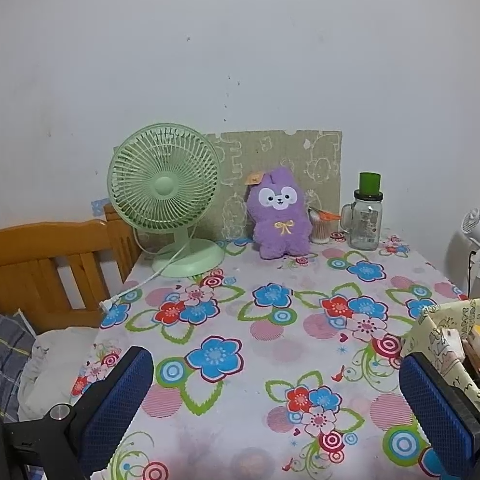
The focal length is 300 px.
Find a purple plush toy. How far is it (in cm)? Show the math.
Location: (275, 203)
Endpoints: (253, 219), (305, 208)
Apparent size = sqrt((305 - 253)^2 + (219 - 208)^2) = 53 px
Actual size ≈ 12.5 cm
Depth = focal length * actual size / apparent size = 300 * 12.5 / 53 = 70.8 cm
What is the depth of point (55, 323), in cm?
78.5
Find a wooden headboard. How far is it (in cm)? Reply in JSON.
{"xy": [23, 261], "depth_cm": 67.4}
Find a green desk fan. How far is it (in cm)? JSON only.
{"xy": [165, 172], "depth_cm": 48.1}
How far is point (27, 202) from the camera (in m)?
0.633
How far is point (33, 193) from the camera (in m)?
0.627
